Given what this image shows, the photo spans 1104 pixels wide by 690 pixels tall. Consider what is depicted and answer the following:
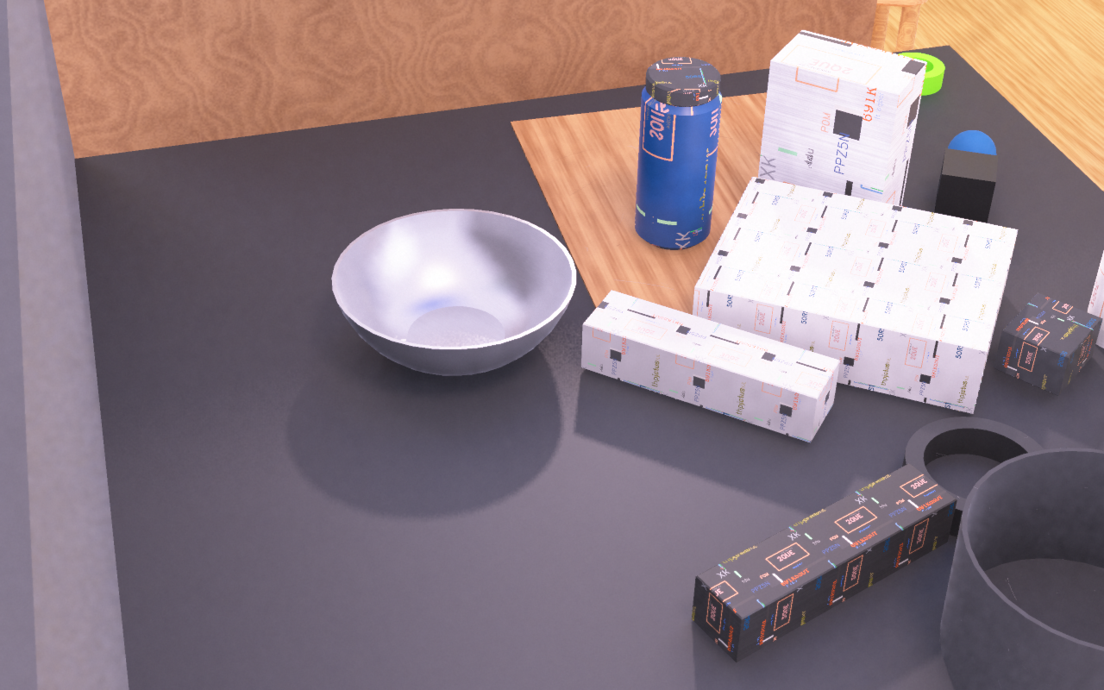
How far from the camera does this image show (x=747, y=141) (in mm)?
1458

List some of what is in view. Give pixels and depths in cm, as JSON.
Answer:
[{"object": "box", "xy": [862, 287], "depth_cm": 117.4}]

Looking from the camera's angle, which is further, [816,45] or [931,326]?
[816,45]

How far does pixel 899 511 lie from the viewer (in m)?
1.015

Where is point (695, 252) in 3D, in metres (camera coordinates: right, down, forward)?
(0.119, -0.077, 1.312)

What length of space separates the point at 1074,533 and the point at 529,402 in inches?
15.27

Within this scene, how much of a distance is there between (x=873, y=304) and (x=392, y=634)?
43.1 cm

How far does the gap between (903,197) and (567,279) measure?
0.363 meters

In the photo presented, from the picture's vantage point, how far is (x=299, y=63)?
64.14 inches

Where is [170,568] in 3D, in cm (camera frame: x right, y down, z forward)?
(-24.6, 14.4, 102.1)

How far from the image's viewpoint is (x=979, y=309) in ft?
3.788

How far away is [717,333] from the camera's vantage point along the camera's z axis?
3.789 feet

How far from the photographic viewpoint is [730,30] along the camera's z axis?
1.753m

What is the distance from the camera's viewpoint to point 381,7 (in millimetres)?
1618

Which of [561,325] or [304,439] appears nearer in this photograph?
[304,439]

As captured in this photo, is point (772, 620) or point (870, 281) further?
point (870, 281)

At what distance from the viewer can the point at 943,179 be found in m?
1.337

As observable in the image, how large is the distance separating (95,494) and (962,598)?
51.3cm
